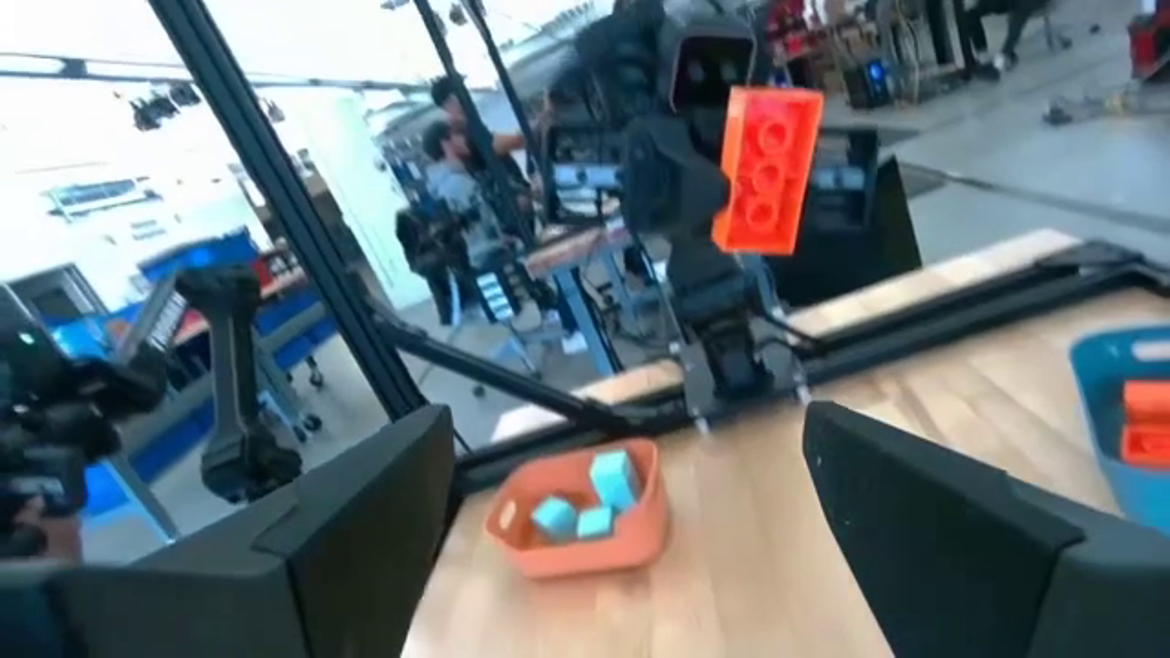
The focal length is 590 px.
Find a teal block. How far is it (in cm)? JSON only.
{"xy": [611, 472], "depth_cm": 50.0}
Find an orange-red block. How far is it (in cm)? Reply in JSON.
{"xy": [774, 116], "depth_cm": 22.8}
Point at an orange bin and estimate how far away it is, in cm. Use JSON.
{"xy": [554, 476], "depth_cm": 55.8}
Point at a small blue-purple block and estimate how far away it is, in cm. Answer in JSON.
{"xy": [554, 514], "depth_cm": 53.0}
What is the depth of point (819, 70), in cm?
547.0
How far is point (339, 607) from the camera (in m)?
0.065
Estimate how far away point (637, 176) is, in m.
0.303
